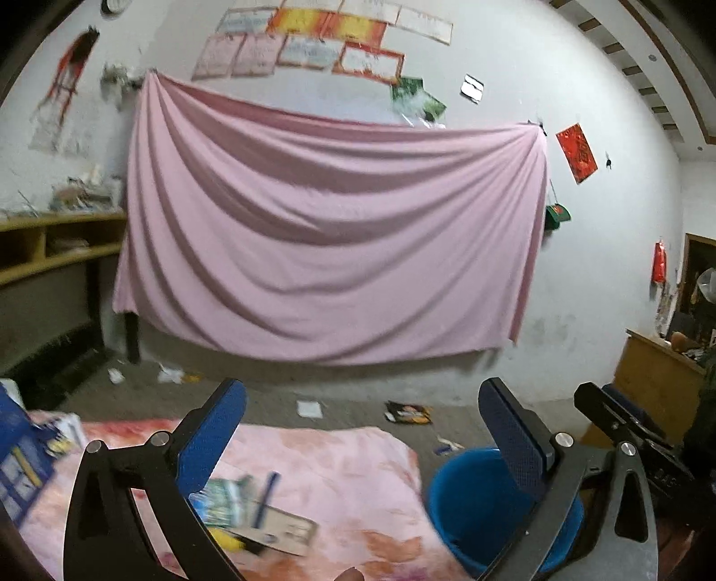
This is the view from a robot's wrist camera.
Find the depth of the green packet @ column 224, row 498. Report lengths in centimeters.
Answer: 19.2 cm
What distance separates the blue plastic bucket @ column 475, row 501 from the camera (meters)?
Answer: 0.397 m
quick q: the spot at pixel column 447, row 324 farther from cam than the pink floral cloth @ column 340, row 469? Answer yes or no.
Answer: Yes
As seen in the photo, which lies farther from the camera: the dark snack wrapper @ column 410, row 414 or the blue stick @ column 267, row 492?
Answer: The dark snack wrapper
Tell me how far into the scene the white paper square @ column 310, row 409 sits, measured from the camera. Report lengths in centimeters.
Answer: 108.8 cm
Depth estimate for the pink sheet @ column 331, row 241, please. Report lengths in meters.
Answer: 0.981 m
